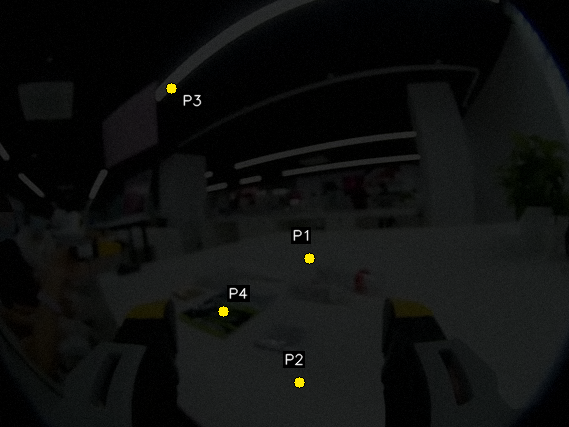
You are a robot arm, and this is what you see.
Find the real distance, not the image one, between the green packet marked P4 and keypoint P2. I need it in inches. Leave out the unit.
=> 8.3
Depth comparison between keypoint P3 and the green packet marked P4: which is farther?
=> keypoint P3
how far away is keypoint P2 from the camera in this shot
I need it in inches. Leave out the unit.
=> 6.0
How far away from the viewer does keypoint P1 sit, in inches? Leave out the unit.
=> 26.2
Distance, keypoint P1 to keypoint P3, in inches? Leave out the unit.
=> 99.5
